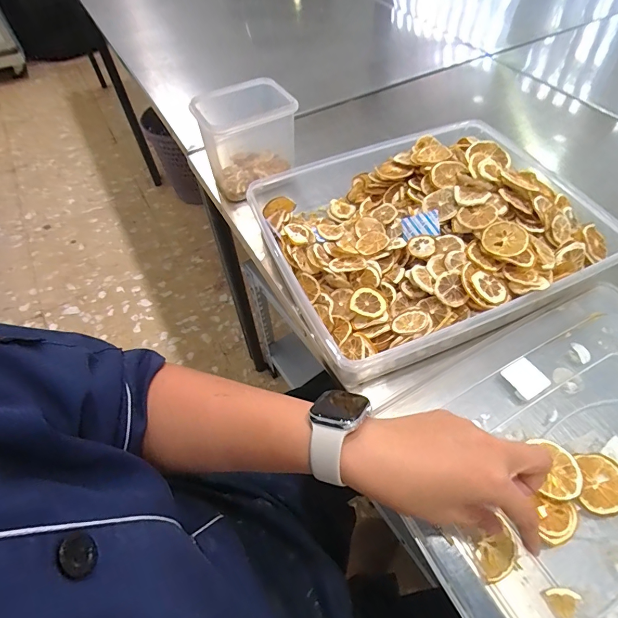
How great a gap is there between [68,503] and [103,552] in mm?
32

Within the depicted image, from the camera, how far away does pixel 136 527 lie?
0.23 meters

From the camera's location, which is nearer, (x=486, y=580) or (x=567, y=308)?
(x=486, y=580)

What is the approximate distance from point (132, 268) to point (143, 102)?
78.0cm

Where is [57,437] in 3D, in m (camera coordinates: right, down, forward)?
(-0.146, 0.075, 0.222)

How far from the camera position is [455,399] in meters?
0.37

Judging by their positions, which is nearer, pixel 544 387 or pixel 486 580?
pixel 486 580

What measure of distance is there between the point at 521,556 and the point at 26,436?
1.168ft

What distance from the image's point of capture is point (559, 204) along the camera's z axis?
0.44m

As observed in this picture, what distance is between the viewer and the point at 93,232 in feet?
5.13

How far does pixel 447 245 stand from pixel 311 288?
15.7 cm

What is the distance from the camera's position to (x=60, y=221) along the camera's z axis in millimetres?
1623

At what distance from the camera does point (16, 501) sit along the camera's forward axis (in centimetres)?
18.3

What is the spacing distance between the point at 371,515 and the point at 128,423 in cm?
82.5

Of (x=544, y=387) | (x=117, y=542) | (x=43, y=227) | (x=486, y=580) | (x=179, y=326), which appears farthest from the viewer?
(x=43, y=227)

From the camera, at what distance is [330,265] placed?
1.423ft

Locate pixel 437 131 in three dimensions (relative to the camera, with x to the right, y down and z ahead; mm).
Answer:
(183, -252, 545)

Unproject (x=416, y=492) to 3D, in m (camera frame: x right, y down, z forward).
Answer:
(0.071, 0.121, 0.253)

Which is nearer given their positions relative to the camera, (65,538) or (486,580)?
(65,538)

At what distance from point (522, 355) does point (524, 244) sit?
11.4 cm

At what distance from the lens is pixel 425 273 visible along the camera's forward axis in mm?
408

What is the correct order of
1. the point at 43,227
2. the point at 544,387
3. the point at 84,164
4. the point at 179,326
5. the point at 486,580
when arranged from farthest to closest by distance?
the point at 84,164, the point at 43,227, the point at 179,326, the point at 544,387, the point at 486,580

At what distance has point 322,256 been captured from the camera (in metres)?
0.44
